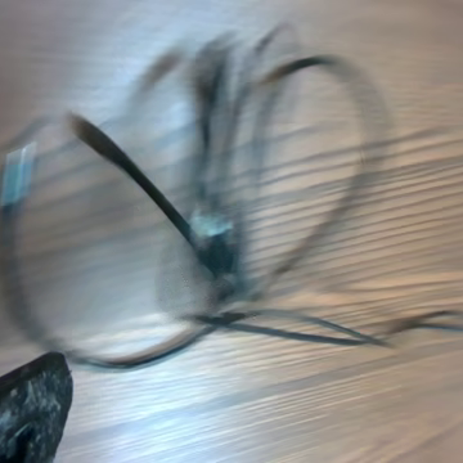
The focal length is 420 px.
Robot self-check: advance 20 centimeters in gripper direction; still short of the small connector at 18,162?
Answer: no
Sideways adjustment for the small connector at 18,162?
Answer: left by 13.3 centimeters
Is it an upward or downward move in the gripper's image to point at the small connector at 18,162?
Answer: up
